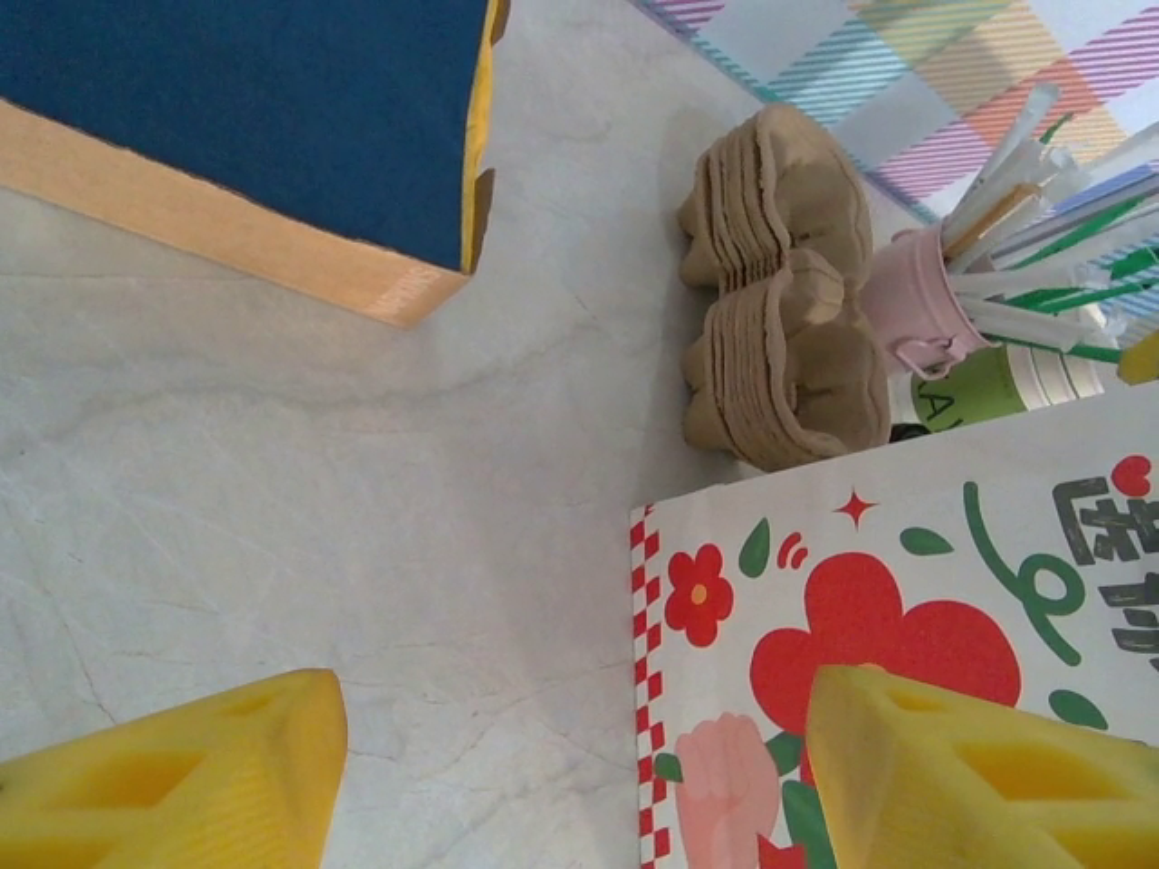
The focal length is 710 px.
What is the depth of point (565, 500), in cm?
35.7
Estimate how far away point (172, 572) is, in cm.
24.2
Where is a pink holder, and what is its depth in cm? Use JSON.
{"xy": [915, 315], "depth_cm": 46.0}
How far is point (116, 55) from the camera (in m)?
0.239
